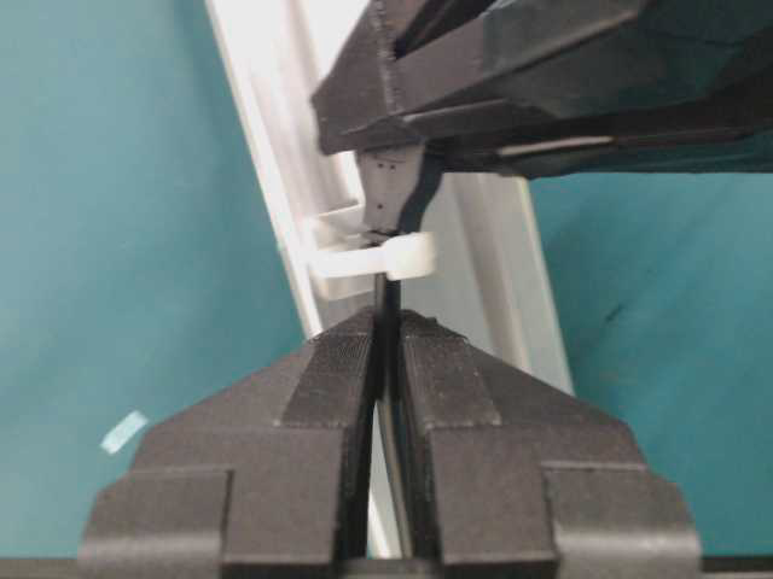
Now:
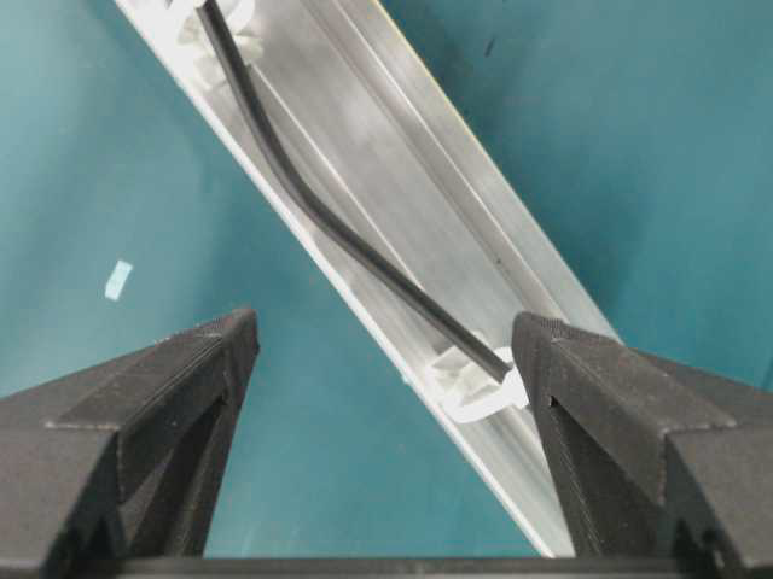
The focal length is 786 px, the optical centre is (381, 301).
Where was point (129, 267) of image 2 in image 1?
[143, 420]
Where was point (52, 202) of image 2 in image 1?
[80, 322]
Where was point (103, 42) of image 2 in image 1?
[210, 163]
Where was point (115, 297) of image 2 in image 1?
[114, 449]
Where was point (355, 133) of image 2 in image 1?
hidden
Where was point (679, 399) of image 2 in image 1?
on the gripper
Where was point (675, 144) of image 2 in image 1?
[747, 469]
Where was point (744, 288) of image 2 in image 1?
out of view
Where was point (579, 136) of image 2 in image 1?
[662, 432]
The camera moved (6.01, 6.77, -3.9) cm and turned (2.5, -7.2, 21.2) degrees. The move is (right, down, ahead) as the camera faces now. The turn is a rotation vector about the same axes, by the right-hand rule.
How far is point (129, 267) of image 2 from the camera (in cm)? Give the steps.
Match in image 1: (143, 420)
Lens distortion: small
Corrected for the turn = (143, 420) rotated by (-2.5, 7.2, -21.2) degrees = (307, 510)
Shift in y = 510 - 267 = 243 px
Pixels from centre = 510 - 301 = 209 px
Depth = (focal length · move down - pixels from centre · move ahead) / shift = (786 · 6.77 - 209 · (-3.9)) / 243 = (5321.22 - (-815.1)) / 243 = 6136.32 / 243 = 25.3 cm
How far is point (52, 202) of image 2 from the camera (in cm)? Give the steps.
Match in image 1: (80, 322)
Lens distortion: small
Corrected for the turn = (80, 322) rotated by (-2.5, 7.2, -21.2) degrees = (218, 441)
Shift in y = 441 - 202 = 239 px
Pixels from centre = 441 - 301 = 140 px
Depth = (focal length · move down - pixels from centre · move ahead) / shift = (786 · 6.77 - 140 · (-3.9)) / 239 = (5321.22 - (-546)) / 239 = 5867.22 / 239 = 24.5 cm
